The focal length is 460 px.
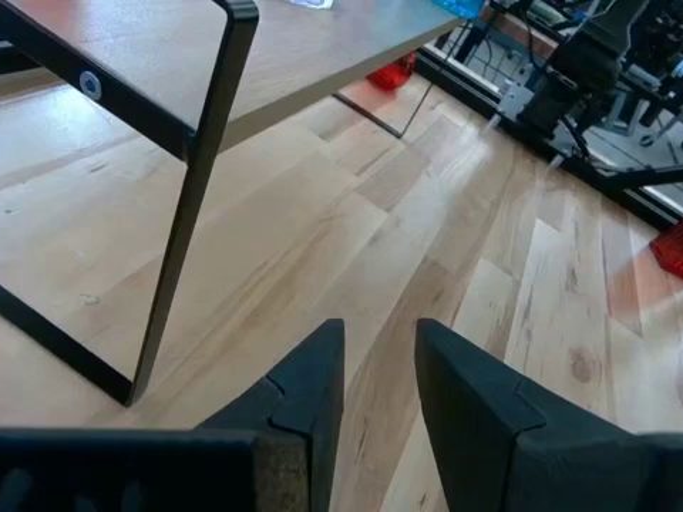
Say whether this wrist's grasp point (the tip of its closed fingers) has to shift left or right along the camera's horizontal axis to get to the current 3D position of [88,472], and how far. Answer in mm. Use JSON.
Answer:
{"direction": "left", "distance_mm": 30}

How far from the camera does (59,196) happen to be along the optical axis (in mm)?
270

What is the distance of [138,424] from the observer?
0.202m

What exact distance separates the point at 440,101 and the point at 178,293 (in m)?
0.519

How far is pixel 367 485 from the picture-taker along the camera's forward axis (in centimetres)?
22.6

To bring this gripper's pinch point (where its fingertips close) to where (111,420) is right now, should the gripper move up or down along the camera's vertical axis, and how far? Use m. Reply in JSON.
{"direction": "down", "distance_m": 0.051}

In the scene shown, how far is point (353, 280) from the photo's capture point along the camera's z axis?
32.5 cm

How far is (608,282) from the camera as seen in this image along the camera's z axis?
0.486 m

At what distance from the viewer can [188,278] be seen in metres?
0.269

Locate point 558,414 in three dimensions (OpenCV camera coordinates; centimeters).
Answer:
(3.0, 2.2, 6.2)

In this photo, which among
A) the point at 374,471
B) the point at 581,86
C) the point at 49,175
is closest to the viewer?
the point at 374,471

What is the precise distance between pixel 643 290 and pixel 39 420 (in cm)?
56.3

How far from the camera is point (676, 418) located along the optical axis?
0.367 m

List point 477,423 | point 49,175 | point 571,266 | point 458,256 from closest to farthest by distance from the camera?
point 477,423, point 49,175, point 458,256, point 571,266

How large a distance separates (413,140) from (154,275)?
0.358 metres

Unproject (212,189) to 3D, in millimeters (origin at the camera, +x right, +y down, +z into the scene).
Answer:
(-92, -47, 330)

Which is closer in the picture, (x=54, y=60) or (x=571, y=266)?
(x=54, y=60)

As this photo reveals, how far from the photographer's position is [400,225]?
396 mm

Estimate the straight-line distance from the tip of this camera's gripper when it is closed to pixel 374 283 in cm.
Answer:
22.3

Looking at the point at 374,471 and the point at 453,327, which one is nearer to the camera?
the point at 374,471

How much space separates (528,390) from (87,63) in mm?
129

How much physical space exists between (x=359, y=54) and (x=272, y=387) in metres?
0.180

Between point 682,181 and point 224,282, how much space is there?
649 mm

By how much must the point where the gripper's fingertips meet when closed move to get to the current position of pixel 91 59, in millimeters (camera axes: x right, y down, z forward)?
(-76, -72, 11)

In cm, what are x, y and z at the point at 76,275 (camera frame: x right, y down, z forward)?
(-13.8, 1.0, 24.0)

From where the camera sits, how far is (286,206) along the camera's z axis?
0.352 m

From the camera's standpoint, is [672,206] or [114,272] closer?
[114,272]
